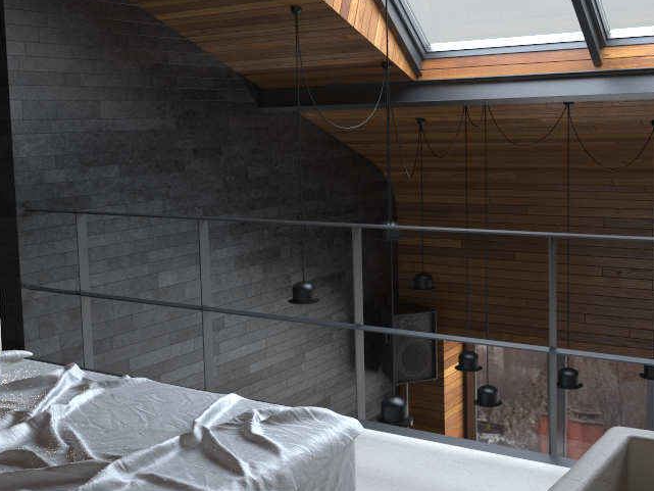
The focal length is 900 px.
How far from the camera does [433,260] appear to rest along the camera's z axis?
29.9 ft

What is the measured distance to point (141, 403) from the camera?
8.12 feet

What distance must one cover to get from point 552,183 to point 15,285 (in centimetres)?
481

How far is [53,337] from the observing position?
564 cm

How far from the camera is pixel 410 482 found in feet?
11.5

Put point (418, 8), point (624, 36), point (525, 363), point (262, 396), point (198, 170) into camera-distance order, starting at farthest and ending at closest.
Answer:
point (525, 363) → point (262, 396) → point (198, 170) → point (418, 8) → point (624, 36)

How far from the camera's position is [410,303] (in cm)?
905

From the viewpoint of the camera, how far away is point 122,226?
6.08m

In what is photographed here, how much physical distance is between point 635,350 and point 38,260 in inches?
207

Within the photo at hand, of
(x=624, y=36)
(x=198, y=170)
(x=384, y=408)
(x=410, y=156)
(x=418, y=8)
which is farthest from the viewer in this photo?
(x=410, y=156)

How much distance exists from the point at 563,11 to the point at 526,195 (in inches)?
110

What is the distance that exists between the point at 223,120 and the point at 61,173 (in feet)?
5.32

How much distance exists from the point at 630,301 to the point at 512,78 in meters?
2.90

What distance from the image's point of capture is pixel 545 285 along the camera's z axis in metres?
8.49

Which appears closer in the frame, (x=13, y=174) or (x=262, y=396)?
(x=13, y=174)

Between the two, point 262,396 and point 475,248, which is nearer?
point 262,396

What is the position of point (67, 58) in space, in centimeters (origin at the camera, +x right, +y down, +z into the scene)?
(-162, -117, 560)

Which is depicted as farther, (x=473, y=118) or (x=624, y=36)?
(x=473, y=118)

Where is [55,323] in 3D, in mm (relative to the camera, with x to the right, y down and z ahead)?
(-1693, 483, 5646)

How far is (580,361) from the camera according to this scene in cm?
889

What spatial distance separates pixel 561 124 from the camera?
6.85 m

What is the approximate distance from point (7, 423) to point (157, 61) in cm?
434

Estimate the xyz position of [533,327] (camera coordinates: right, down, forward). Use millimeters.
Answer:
(1949, 770, 8616)
